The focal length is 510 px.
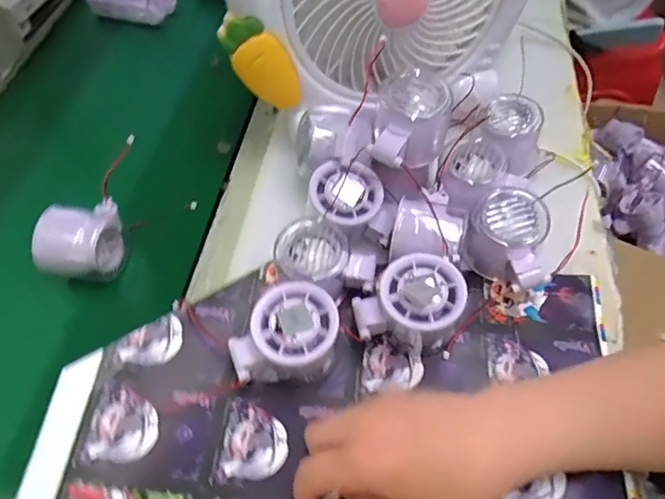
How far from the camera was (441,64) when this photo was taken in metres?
0.460

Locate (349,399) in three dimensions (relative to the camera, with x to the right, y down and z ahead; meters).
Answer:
(0.012, 0.109, 0.368)

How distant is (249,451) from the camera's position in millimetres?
352

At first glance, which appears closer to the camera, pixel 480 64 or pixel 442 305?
pixel 442 305

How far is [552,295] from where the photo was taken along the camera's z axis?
1.314 ft

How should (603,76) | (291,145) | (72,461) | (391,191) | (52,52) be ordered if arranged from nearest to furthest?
(72,461), (391,191), (291,145), (52,52), (603,76)

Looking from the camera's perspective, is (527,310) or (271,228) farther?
(271,228)

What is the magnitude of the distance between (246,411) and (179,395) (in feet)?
0.163

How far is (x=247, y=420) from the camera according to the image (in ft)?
1.192

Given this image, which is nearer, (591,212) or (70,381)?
(70,381)

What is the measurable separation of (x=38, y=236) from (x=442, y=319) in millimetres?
327

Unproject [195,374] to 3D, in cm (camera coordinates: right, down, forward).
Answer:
(-10.1, 9.2, 37.4)

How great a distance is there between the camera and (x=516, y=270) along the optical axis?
15.03 inches

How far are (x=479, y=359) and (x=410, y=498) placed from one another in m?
0.140

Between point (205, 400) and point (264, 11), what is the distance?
29.6 cm

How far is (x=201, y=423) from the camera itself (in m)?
0.362

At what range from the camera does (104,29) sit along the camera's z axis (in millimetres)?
674

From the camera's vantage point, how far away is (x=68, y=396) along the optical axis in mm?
353

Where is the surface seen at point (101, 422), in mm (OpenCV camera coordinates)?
(-161, 120, 353)

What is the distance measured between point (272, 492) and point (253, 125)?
1.143 feet

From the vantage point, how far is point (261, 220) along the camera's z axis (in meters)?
0.450

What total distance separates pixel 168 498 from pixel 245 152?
0.315 m

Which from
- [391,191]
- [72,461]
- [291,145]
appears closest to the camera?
[72,461]
